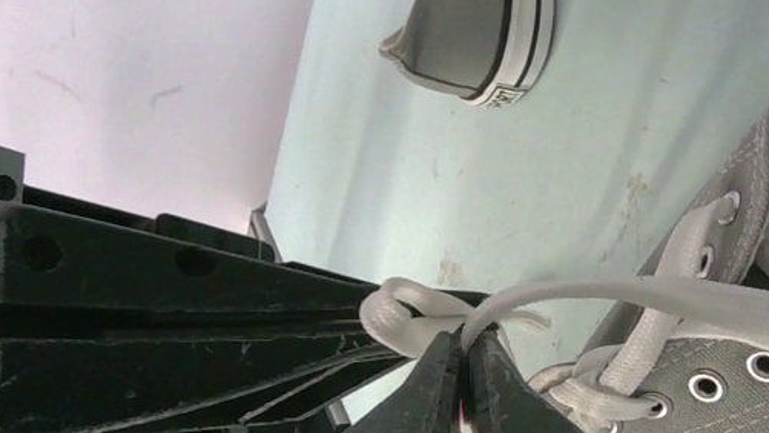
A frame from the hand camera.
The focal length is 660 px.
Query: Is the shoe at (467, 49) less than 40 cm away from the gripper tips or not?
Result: yes
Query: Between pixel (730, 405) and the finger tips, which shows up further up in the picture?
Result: the finger tips
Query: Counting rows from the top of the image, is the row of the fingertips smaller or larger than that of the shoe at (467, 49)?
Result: larger
